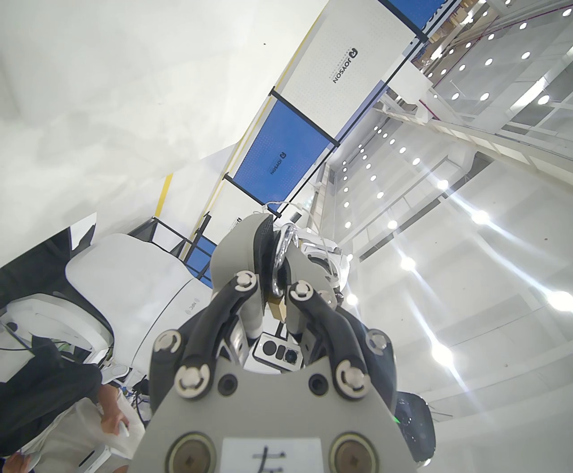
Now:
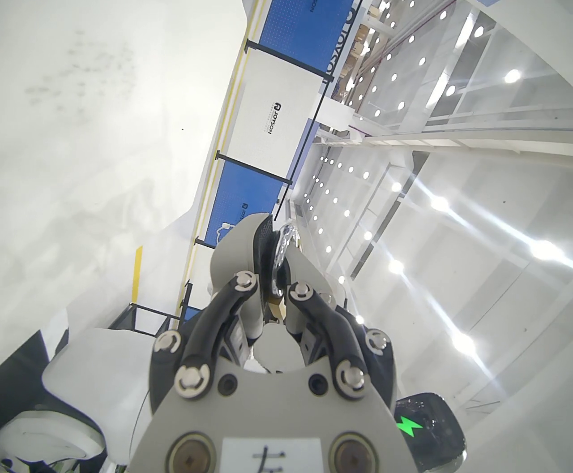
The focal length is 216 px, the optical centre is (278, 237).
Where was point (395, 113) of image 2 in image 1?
[474, 103]
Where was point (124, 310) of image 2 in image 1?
[146, 221]
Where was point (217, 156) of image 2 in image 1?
[271, 92]
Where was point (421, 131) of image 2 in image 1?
[494, 133]
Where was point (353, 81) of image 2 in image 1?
[441, 51]
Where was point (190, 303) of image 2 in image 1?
[204, 233]
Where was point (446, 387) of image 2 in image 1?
[408, 384]
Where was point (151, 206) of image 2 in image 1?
[207, 126]
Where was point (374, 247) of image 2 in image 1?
[393, 238]
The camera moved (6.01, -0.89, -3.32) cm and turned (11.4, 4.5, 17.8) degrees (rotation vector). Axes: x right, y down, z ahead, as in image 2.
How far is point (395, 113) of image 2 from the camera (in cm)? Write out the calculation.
Match in image 1: (474, 103)
Lens distortion: too large to triangulate
Depth by eye ≈ 816.5 cm
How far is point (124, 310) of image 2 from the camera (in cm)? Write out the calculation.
Match in image 1: (146, 221)
Lens distortion: too large to triangulate
Depth by eye ≈ 202.9 cm
